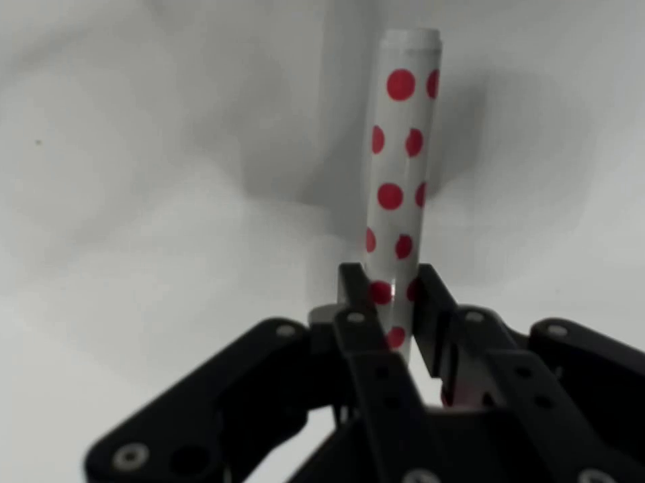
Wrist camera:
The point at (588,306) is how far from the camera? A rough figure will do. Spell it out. twenty-three centimetres
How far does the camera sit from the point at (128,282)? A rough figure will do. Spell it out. twenty-one centimetres
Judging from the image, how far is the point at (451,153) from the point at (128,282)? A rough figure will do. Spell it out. fourteen centimetres
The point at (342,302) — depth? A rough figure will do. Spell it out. fifteen centimetres
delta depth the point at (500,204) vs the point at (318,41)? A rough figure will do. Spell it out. three centimetres
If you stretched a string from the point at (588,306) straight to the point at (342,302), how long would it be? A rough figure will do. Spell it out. fourteen centimetres
